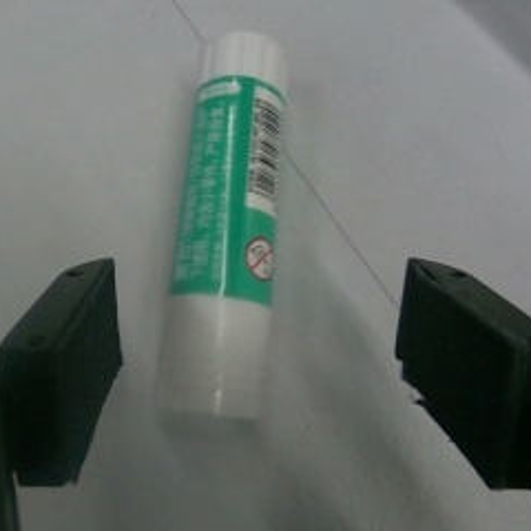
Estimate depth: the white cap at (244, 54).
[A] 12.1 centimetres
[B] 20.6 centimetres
[A]
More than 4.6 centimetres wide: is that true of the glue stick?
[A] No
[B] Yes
[A]
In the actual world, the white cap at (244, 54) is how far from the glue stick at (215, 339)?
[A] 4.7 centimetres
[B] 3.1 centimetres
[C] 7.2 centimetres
[C]
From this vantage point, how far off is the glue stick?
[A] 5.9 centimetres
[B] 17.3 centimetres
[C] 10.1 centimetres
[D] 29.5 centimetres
[C]
